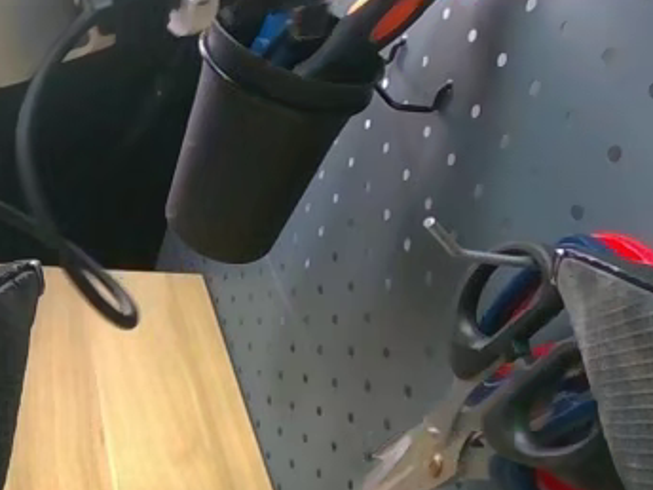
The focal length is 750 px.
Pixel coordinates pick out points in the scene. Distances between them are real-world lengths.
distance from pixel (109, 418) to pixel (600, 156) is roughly 0.337 m
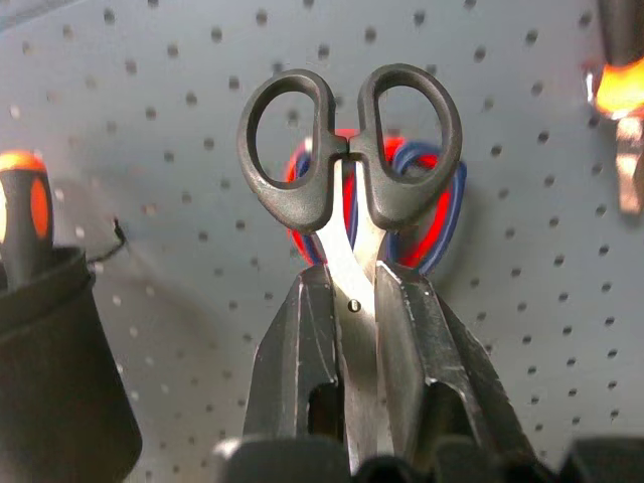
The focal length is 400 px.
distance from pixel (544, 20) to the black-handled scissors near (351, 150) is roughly 0.177 m
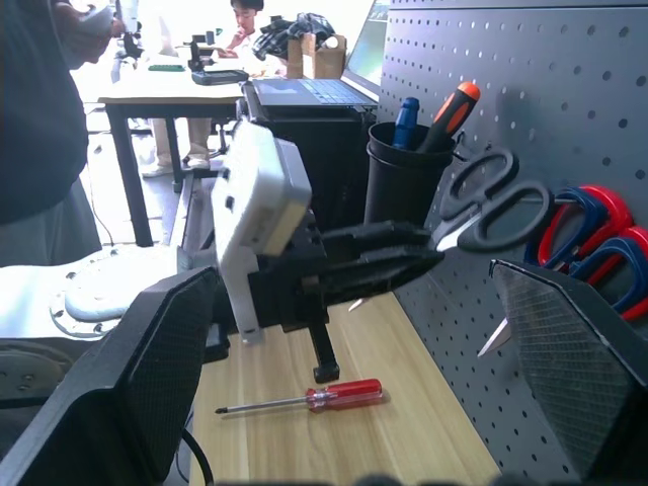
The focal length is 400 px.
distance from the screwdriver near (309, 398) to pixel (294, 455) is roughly 0.062 m
